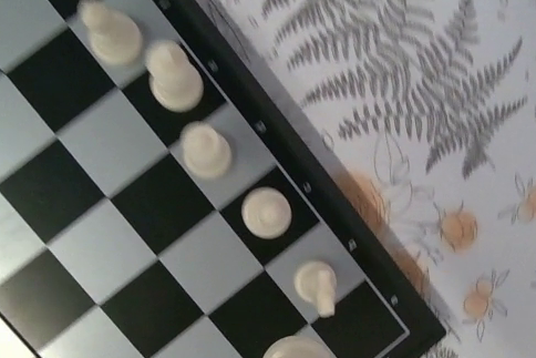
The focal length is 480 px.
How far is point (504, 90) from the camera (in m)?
0.23
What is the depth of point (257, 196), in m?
0.19
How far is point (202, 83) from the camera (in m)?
0.19
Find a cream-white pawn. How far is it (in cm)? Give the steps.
Pixel: (120, 36)
Edge pixels: (88, 37), (134, 21)
Apparent span = sqrt((134 - 88)**2 + (37 - 21)**2) = 49 px
True span ~ 1.9 cm
Distance = focal length * true span / apparent span = 480 * 1.9 / 49 = 18.6 cm
